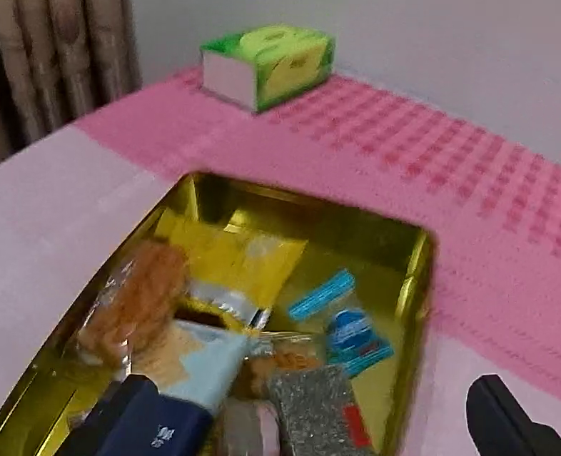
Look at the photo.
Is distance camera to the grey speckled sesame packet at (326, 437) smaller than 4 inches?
No
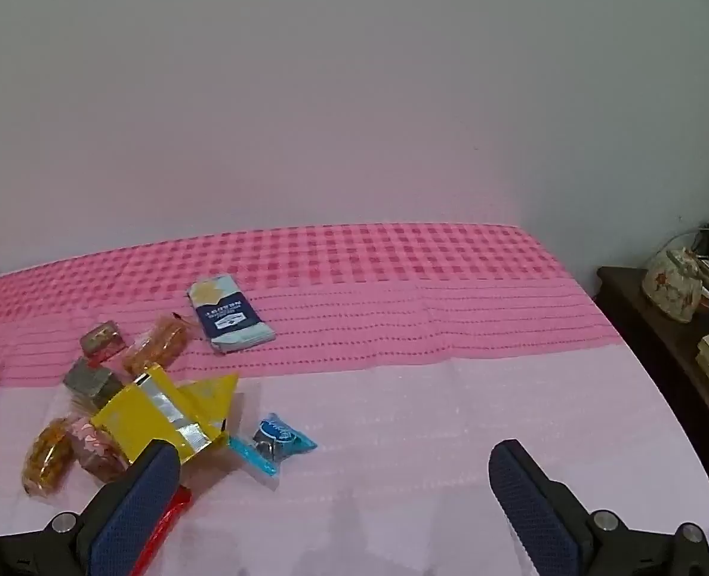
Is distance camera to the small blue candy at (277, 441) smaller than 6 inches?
No
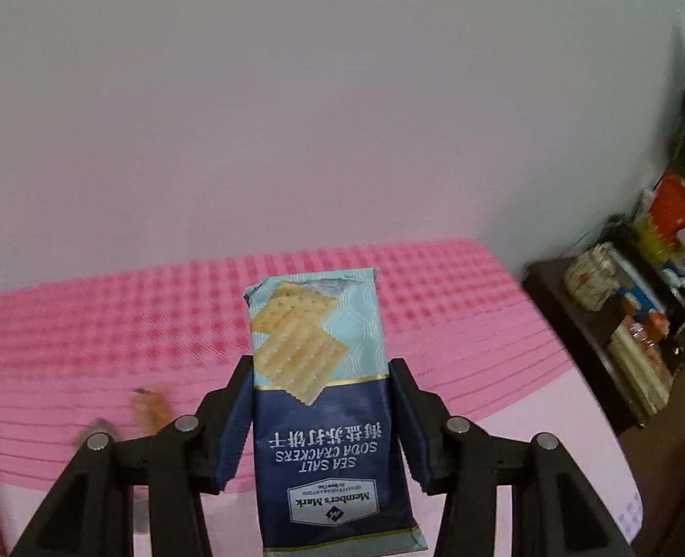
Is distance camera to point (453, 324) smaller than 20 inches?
Yes
